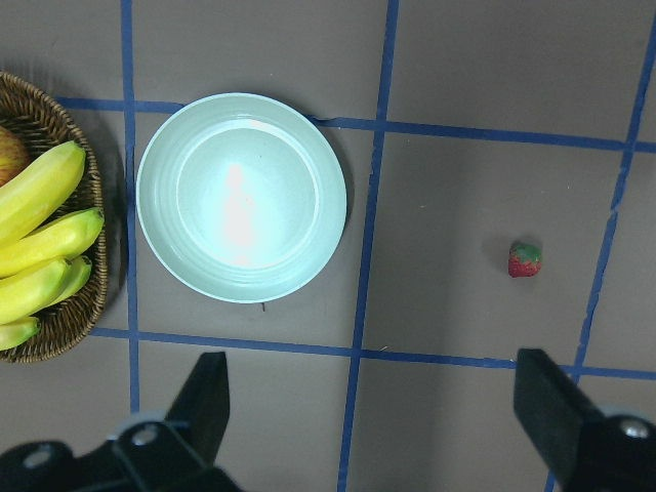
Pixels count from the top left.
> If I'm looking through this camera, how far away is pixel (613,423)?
About 10.3 centimeters.
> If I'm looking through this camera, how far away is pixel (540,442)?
About 12.6 centimeters.
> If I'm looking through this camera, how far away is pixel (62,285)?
About 42.1 centimeters.
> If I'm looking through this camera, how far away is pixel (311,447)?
About 54.1 centimeters.
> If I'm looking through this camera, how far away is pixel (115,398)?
About 52.8 centimeters.
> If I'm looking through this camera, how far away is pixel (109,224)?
About 47.8 centimeters.
